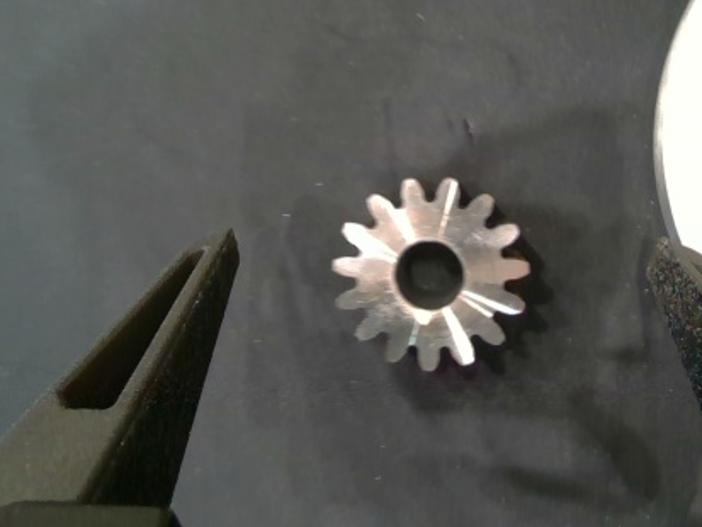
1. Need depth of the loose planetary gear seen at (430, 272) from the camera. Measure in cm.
13.6 centimeters
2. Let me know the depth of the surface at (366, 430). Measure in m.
0.152 meters
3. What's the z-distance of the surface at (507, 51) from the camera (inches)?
5.1 inches
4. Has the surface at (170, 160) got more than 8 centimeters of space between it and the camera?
Yes
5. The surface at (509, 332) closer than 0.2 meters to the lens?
Yes
